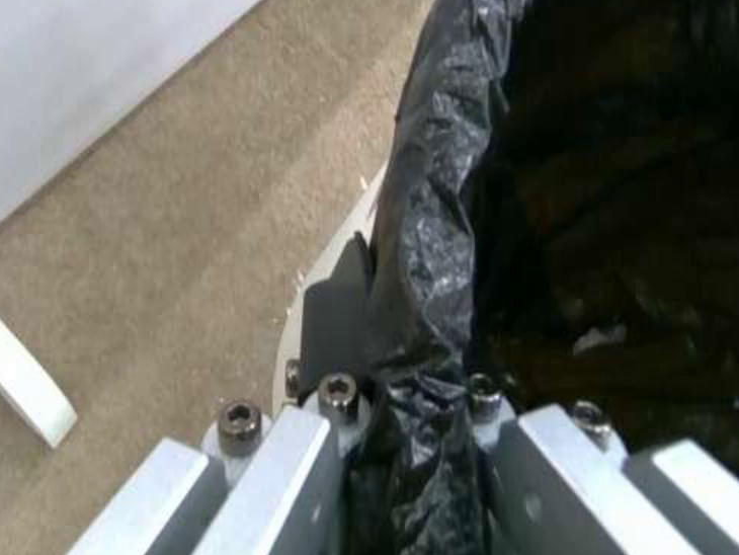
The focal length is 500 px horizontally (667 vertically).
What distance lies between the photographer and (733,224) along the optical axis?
0.241 metres

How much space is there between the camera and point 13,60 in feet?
1.009

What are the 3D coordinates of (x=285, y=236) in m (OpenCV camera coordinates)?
(-0.085, -0.031, 0.494)

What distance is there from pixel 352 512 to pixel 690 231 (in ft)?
0.734

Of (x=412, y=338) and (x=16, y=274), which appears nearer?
(x=412, y=338)

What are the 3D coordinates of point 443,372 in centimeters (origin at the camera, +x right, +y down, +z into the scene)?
(1.4, 1.3, 9.4)

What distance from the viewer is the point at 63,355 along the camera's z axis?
37.9 centimetres

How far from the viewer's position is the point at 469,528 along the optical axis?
89 millimetres

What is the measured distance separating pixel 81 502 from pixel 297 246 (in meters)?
0.251

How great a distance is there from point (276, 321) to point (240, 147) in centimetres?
15.1

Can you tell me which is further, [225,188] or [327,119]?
[327,119]

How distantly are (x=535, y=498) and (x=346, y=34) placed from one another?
1.984ft

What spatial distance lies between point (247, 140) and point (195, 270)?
0.130 metres

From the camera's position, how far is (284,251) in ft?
1.599

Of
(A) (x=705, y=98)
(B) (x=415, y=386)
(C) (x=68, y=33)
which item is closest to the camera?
(B) (x=415, y=386)

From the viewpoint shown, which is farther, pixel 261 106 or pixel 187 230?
pixel 261 106

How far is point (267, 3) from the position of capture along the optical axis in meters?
0.593

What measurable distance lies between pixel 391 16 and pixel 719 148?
512 mm

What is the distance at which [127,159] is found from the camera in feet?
1.498

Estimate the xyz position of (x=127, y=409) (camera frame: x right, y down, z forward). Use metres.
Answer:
(-0.196, 0.080, 0.383)

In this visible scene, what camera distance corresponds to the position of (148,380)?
0.398 meters

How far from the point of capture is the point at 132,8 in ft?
1.253

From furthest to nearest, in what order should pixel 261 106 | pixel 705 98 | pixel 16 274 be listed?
pixel 261 106 → pixel 16 274 → pixel 705 98
